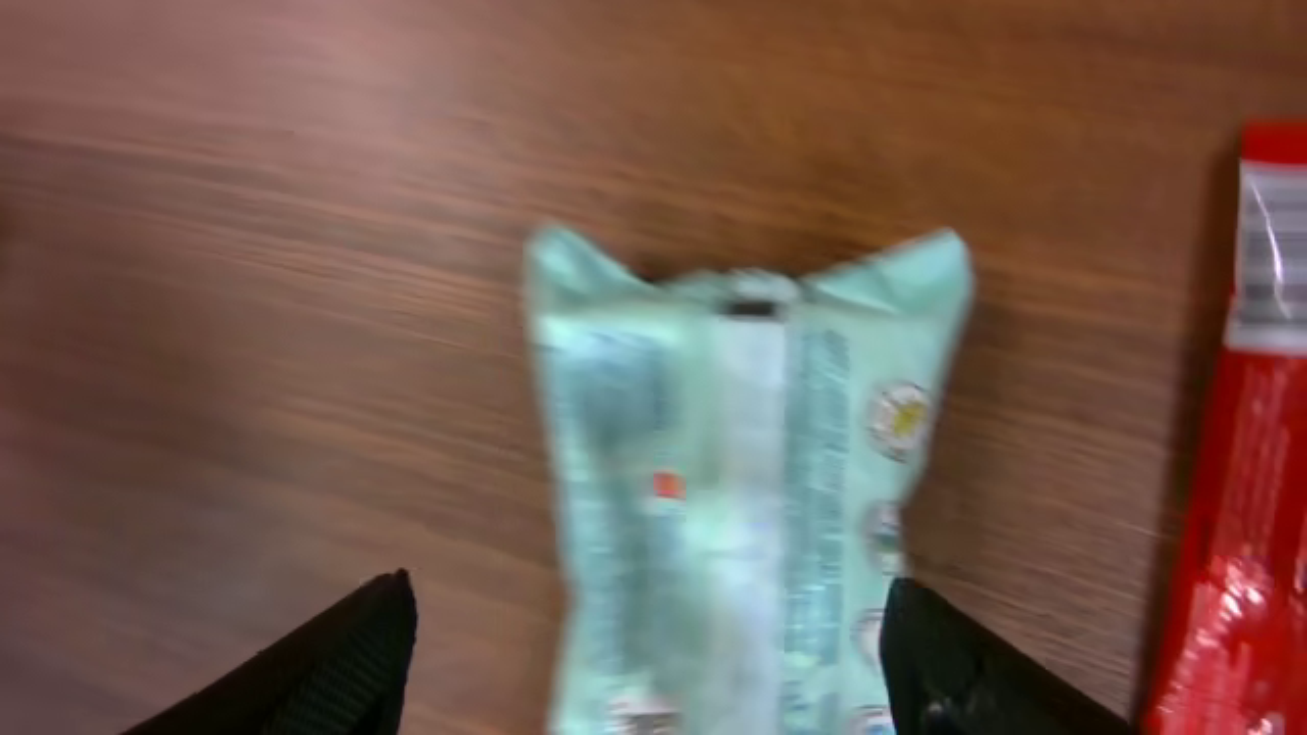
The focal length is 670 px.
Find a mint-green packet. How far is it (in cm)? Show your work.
Pixel: (736, 513)
Opposite edges: (554, 480), (913, 480)
Apparent span = 913 - 554 = 359 px
Real span: about 6.5 cm
Distance from the camera = focal length * real span / apparent span = 670 * 6.5 / 359 = 12.1 cm
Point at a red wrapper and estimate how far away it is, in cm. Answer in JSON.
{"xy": [1246, 470], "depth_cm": 12.1}
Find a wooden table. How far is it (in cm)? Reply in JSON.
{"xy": [248, 307], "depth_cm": 17.1}
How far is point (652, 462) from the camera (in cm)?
12.3
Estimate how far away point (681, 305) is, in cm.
11.7
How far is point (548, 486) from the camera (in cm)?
15.8
